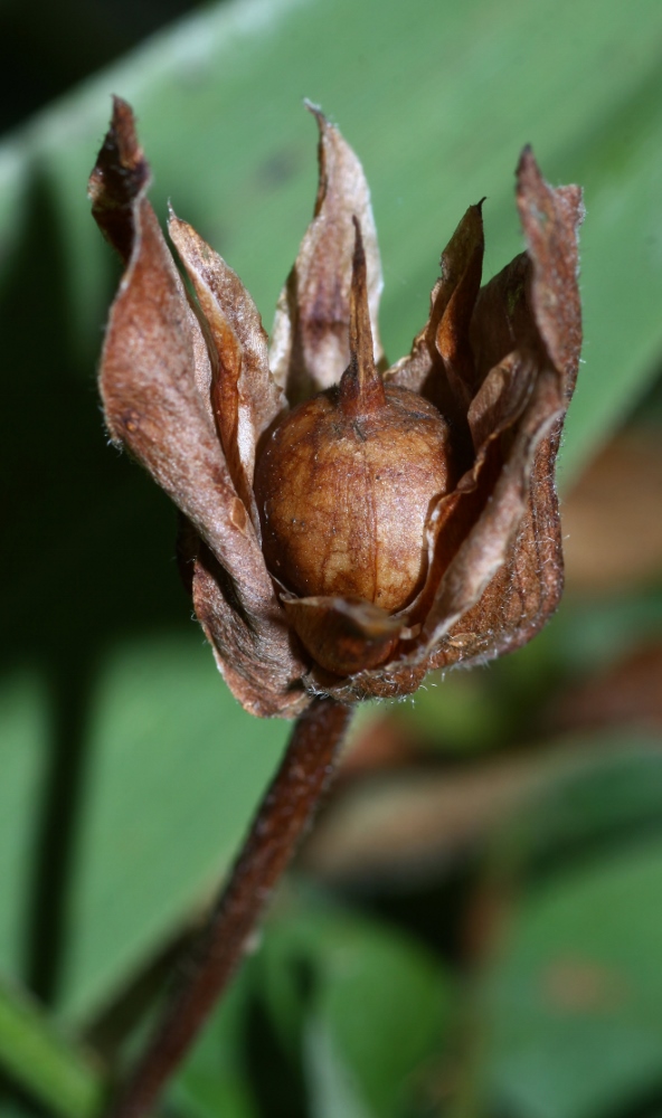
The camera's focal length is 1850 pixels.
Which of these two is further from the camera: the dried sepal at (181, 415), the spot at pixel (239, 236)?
the spot at pixel (239, 236)
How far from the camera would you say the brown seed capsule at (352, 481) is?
0.047 m
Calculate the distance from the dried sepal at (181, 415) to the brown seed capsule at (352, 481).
0.005 m
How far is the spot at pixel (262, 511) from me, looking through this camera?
0.049 m
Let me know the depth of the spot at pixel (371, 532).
0.047 m
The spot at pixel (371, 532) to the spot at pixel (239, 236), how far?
0.026 m
